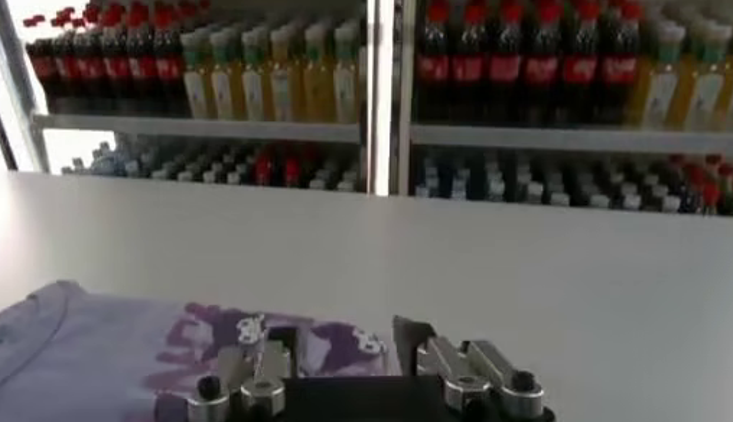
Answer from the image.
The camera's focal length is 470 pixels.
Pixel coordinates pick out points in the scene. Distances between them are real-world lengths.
[request] Judging from the image, how far is pixel (x=668, y=44) from pixel (x=46, y=83)?
[reply] About 1395 mm
[request] camera to pixel (x=296, y=179) distance pls
[reply] About 1132 mm
[request] If I'm looking through this camera, how far away is pixel (x=587, y=32)?
[reply] About 935 mm
[request] What's the distance from my viewpoint to pixel (x=46, y=83)?
[reply] About 1160 mm
